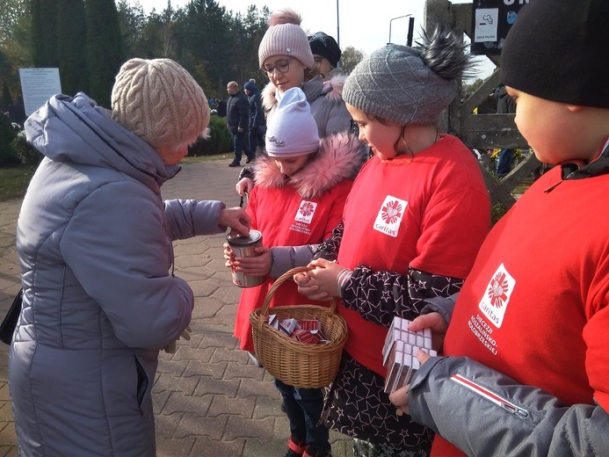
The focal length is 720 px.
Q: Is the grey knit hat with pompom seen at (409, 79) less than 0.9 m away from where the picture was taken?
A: no
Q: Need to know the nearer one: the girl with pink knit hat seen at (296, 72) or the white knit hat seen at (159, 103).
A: white knit hat
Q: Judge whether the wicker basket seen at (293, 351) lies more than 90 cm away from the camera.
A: yes
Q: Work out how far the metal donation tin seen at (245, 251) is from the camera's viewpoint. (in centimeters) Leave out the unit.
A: 195.3
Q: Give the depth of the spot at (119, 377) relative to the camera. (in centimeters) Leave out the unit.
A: 160.4
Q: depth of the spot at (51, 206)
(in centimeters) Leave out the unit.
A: 151.8
